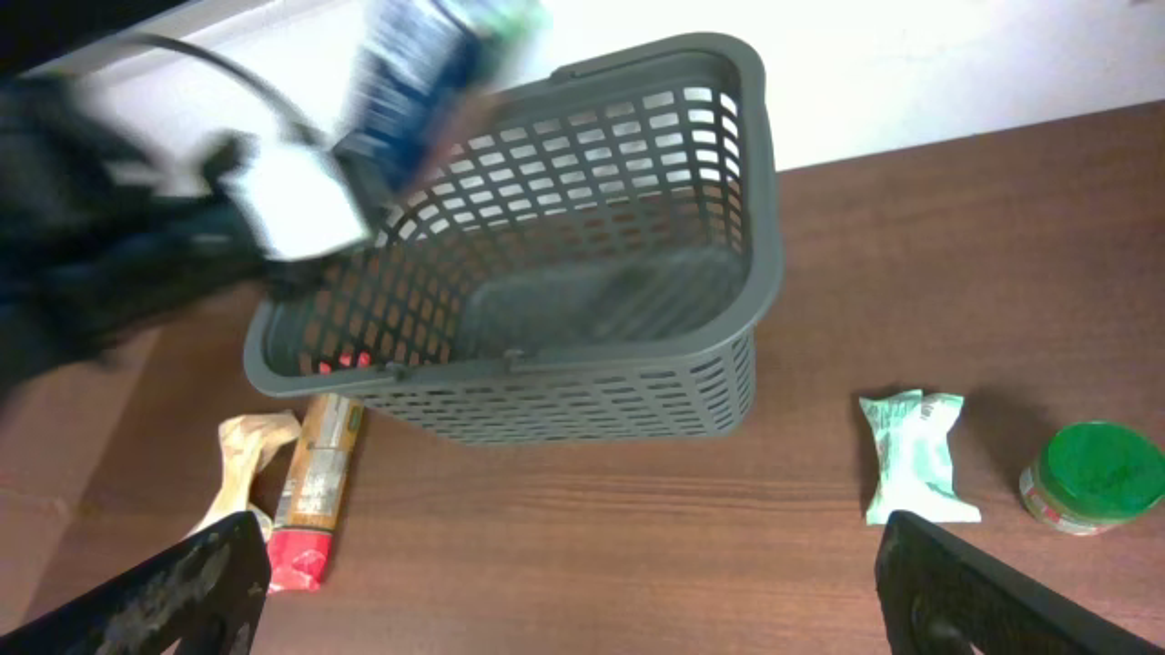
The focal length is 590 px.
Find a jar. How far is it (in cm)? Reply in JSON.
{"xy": [1094, 479], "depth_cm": 40.9}
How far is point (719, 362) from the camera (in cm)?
42.5
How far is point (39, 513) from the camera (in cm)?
86.3
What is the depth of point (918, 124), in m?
0.664
